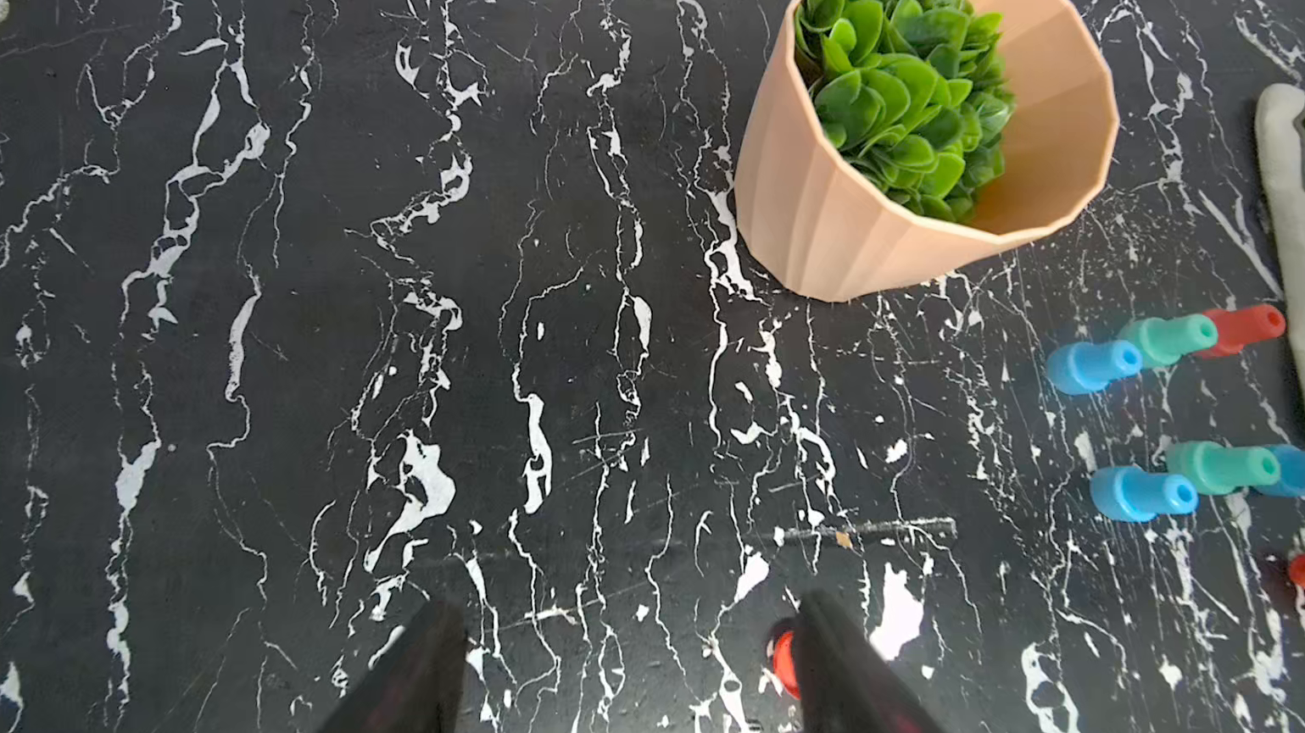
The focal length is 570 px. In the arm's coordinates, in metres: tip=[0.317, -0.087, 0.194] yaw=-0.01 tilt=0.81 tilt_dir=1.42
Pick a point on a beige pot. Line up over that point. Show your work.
Beige pot: at (831, 236)
Spot straight below the gripper: (578, 554)
Gap right in the image ≈ 0.094 m
Gap up in the image ≈ 0.116 m
Image right, in the arm's axes = (cos(yaw), sin(yaw)) = (cos(-0.01), sin(-0.01)) = (1.000, -0.010)
Image up, in the arm's axes = (-sin(yaw), cos(yaw)) = (0.010, 1.000)
Move = gap right × image right + gap up × image up = 0.094 × (1.000, -0.010) + 0.116 × (0.010, 1.000) = (0.095, 0.115) m
Target = tip + move = (0.317, -0.087) + (0.095, 0.115) = (0.412, 0.028) m
Length of the move = √(0.095² + 0.115²) = 0.149 m
Already lined up (within 0.02 m)? 0.149 ≥ 0.02, so no
